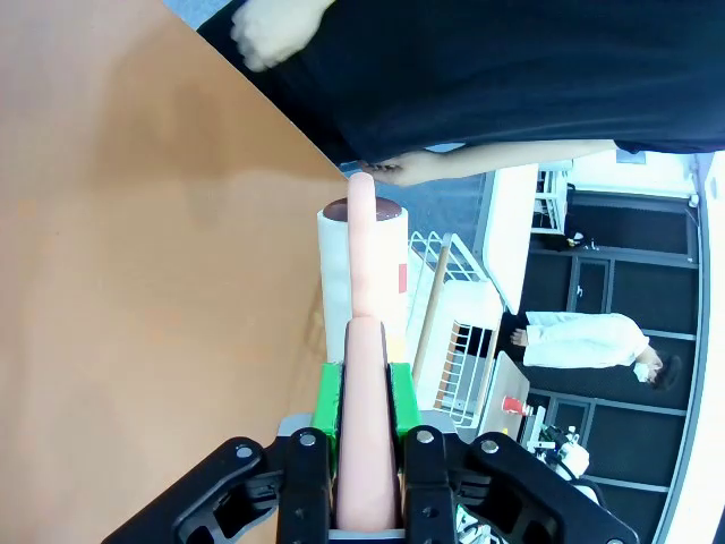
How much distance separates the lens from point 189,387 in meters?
0.41

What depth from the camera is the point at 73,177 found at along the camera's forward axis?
0.28 m

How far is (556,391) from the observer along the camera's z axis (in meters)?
4.30

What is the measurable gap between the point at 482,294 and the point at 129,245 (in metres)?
0.71

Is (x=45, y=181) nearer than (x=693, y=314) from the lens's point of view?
Yes

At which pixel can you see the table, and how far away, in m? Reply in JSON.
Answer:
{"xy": [113, 226], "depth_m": 0.323}

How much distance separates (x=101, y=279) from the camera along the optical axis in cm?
31.8

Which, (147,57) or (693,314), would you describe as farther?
(693,314)

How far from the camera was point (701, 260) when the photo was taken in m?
3.67

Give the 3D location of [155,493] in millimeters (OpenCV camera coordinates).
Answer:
(-224, 234, 367)

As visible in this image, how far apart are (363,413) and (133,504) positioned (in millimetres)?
380

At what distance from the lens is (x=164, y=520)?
0.07 m

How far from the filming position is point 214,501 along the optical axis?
3.28 inches

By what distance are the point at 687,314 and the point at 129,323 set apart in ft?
17.26

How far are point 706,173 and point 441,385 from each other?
5025 mm

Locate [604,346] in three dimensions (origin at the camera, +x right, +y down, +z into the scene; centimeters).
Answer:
(130.1, 36.3, 192.1)

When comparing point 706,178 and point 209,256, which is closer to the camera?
point 209,256

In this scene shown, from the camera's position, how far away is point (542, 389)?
4.41m
